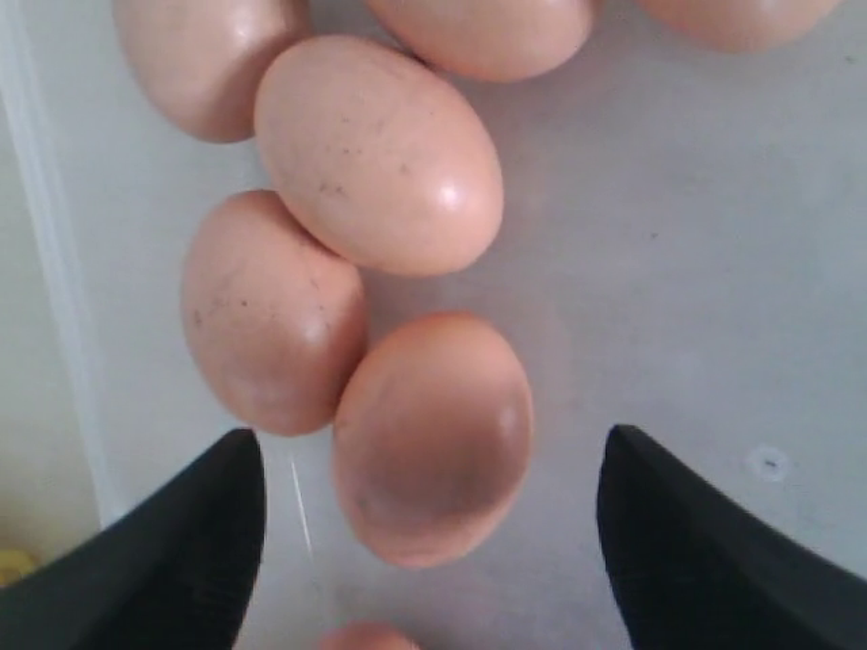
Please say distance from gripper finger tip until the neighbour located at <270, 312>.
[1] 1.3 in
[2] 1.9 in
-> [2] 1.9 in
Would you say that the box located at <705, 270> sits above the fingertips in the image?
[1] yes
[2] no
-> [1] yes
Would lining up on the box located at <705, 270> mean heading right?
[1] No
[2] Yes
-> [2] Yes
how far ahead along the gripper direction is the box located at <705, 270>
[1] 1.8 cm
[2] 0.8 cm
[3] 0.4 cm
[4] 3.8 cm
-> [4] 3.8 cm
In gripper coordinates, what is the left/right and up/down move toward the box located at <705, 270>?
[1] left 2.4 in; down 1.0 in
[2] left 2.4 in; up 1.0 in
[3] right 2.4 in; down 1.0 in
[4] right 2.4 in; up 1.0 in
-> [4] right 2.4 in; up 1.0 in
